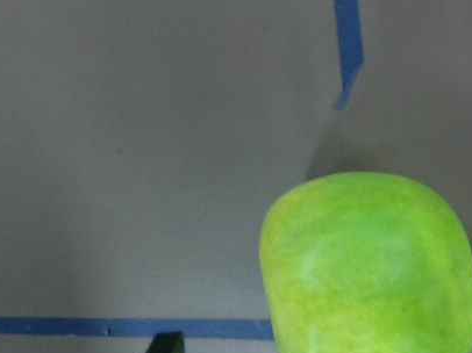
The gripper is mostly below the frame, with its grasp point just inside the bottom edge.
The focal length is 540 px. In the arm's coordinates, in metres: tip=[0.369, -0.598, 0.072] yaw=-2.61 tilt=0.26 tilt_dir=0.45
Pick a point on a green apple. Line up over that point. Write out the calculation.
Green apple: pixel (367, 269)
Spot straight below the gripper: (359, 300)
Gap right in the image ≈ 0.003 m
Gap up in the image ≈ 0.011 m
Image right, in the arm's axes = (cos(yaw), sin(yaw)) = (cos(-2.61), sin(-2.61)) = (-0.862, -0.507)
Image up, in the arm's axes = (-sin(yaw), cos(yaw)) = (0.507, -0.862)
Move = gap right × image right + gap up × image up = 0.003 × (-0.862, -0.507) + 0.011 × (0.507, -0.862) = (0.003, -0.011) m
Goal = tip + move = (0.369, -0.598) + (0.003, -0.011) = (0.372, -0.609) m
Length of the move = √(0.003² + (-0.011)²) = 0.011 m
Lined up already (within 0.02 m)? 0.011 < 0.02, so yes
